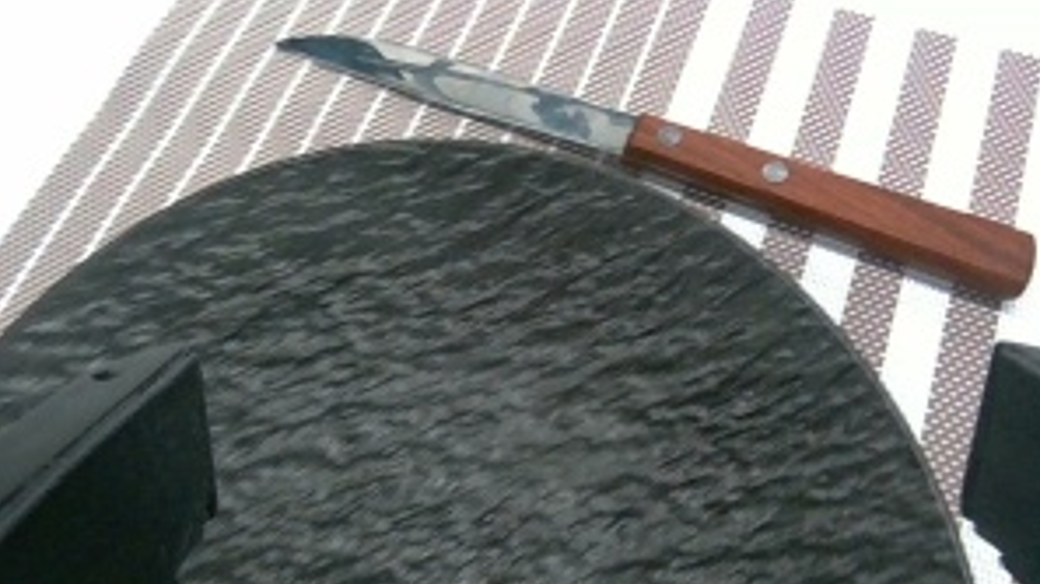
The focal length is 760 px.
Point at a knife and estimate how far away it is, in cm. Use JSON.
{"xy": [933, 239], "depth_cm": 17.4}
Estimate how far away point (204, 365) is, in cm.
16.5
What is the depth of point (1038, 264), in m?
0.18
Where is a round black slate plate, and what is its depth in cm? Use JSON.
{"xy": [579, 522], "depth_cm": 15.2}
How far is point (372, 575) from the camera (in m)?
0.15
